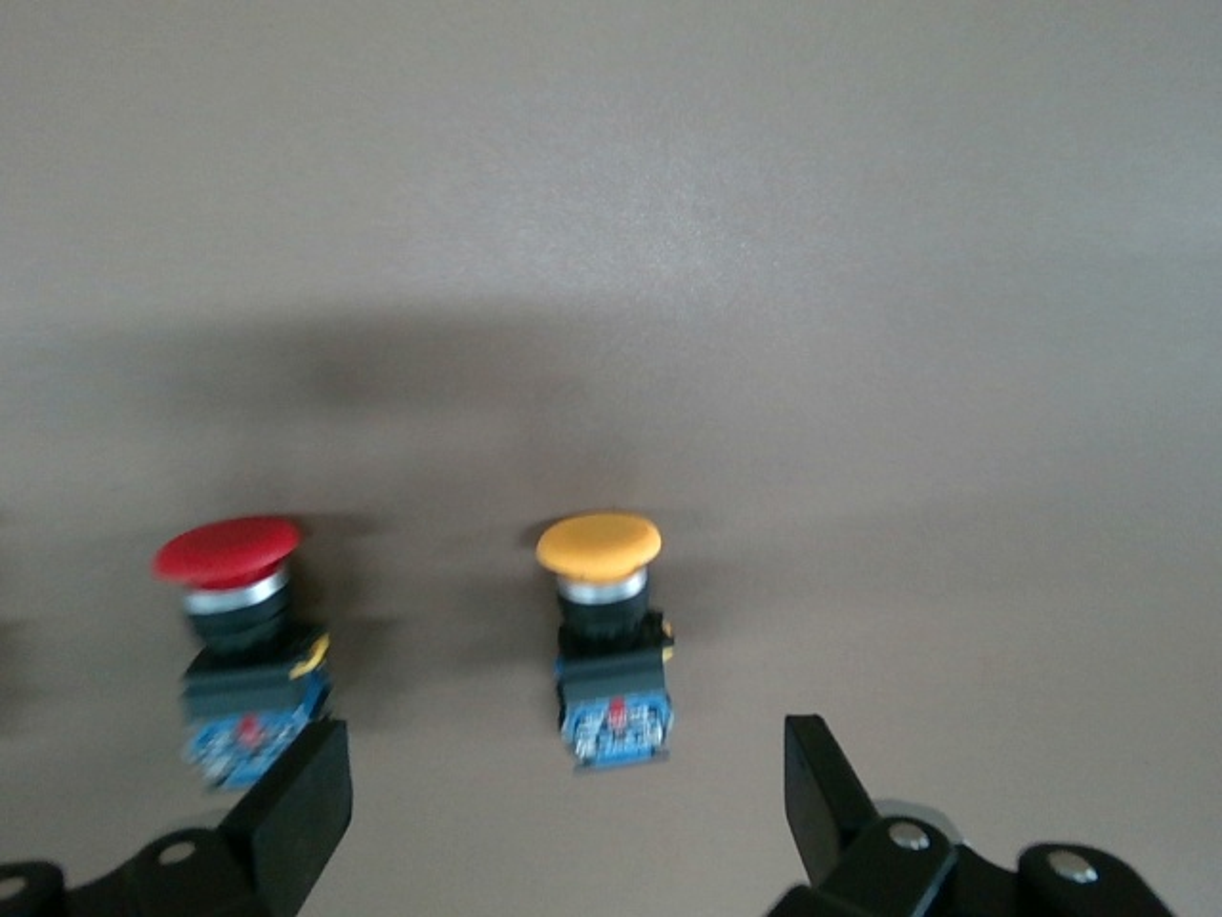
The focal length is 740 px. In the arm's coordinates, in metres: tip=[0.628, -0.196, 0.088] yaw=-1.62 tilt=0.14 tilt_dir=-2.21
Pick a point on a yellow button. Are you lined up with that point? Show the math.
Yellow button: pixel (600, 545)
Going straight down, the gripper lands at: (552, 600)
Offset right in the picture: about 0.015 m
Offset up in the picture: about 0.019 m
Picture right, in the arm's axes = (cos(yaw), sin(yaw)) = (cos(-1.62), sin(-1.62)) = (-0.049, -0.999)
Picture up, in the arm's axes = (-sin(yaw), cos(yaw)) = (0.999, -0.049)
Move = offset right * picture right + offset up * picture up = 0.015 * (-0.049, -0.999) + 0.019 * (0.999, -0.049) = (0.018, -0.016) m
New position = tip + move = (0.628, -0.196) + (0.018, -0.016) = (0.646, -0.212) m
Length of the move = sqrt(0.018^2 + (-0.016)^2) = 0.024 m
Lined up (within 0.02 m)? 0.024 >= 0.02, so no
